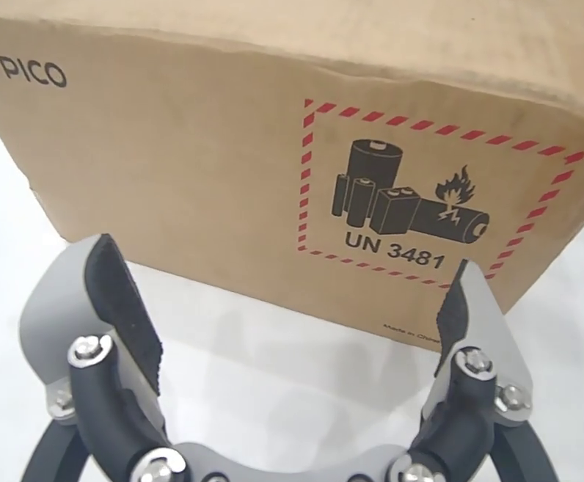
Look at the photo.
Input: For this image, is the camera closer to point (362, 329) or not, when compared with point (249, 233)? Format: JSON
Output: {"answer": false}
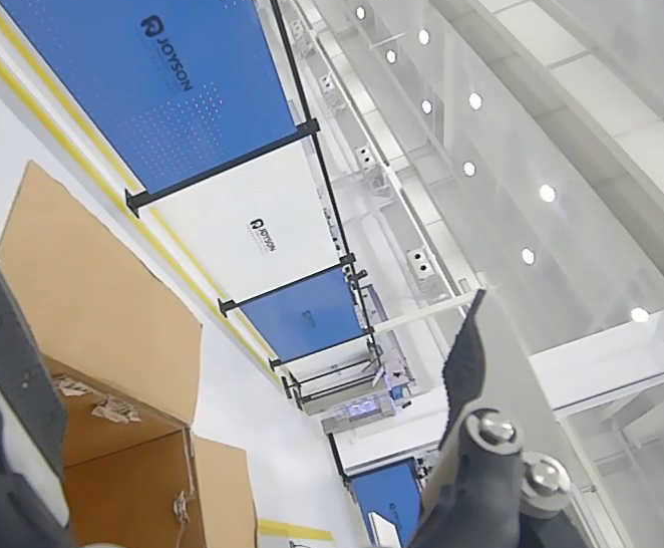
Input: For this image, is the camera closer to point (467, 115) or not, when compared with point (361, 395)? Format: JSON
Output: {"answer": false}
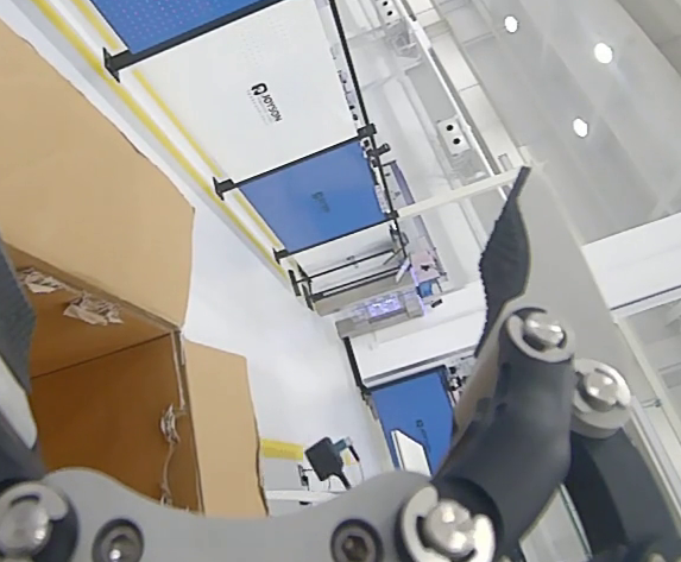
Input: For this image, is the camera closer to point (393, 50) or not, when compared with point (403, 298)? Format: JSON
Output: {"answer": false}
